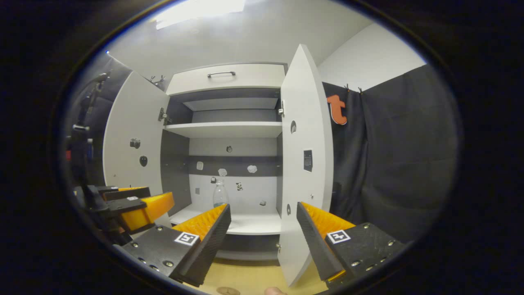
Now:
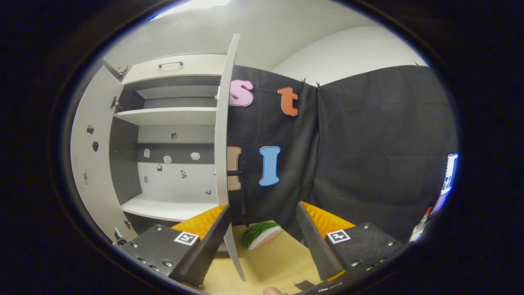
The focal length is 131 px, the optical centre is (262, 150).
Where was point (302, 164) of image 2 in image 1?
[353, 173]
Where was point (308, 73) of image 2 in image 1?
[346, 79]
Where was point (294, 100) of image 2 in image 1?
[342, 108]
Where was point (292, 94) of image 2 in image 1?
[339, 101]
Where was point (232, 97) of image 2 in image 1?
hidden
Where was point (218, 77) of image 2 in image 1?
[276, 89]
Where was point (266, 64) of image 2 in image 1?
hidden
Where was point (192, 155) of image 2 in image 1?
[249, 168]
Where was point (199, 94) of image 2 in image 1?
[254, 106]
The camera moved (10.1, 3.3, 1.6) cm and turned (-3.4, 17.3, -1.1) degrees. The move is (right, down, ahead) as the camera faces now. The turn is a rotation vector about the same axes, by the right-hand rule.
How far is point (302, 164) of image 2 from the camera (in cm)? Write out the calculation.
In image 1: (353, 173)
Lens distortion: too large to triangulate
Estimated depth ≈ 98.6 cm
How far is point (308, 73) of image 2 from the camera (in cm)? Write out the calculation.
In image 1: (346, 79)
Lens distortion: too large to triangulate
Estimated depth ≈ 133.6 cm
